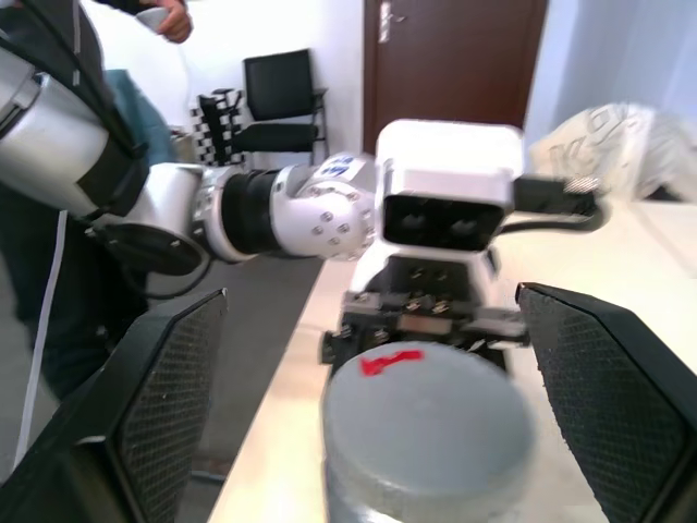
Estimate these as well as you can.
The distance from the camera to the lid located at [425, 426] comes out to 0.094m.
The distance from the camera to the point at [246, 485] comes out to 0.249m.
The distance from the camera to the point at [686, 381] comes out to 0.060m.
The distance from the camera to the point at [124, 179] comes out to 0.269m.
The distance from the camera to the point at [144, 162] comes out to 0.288m.
